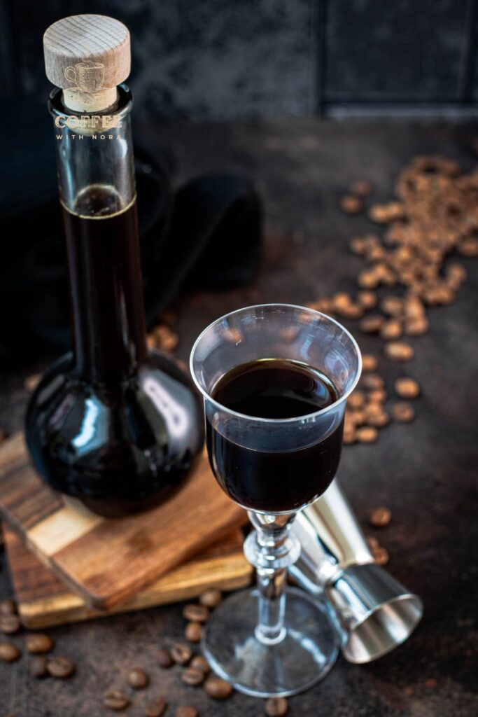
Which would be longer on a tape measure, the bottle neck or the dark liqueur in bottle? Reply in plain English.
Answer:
It's the dark liqueur in bottle.
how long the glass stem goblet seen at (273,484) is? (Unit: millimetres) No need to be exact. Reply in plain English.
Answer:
I'd put the glass stem goblet seen at (273,484) at 155mm.
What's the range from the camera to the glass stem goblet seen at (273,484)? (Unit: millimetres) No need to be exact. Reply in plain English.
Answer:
590mm, roughly.
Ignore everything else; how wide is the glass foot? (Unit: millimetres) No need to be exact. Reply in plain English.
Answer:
About 62mm across.
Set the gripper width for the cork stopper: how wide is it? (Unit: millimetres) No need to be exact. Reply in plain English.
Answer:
About 36mm across.
